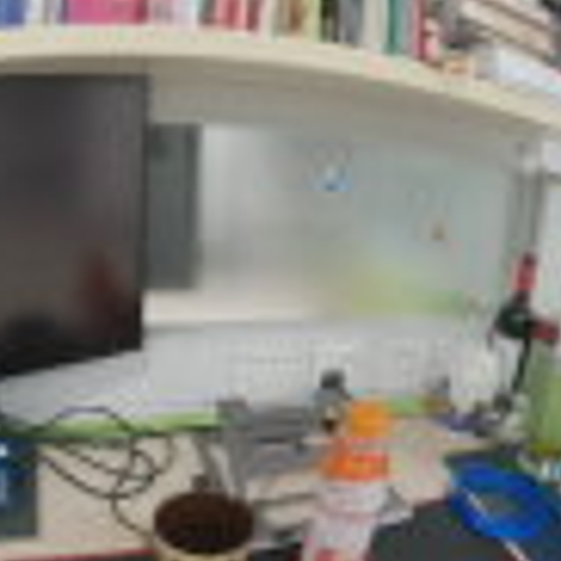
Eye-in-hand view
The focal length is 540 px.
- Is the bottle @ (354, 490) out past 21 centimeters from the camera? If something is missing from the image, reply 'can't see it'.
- yes
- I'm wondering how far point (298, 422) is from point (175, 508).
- 28.2 centimeters
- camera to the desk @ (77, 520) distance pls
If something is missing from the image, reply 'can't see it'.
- 53.5 centimeters
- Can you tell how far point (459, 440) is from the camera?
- 80.7 centimeters
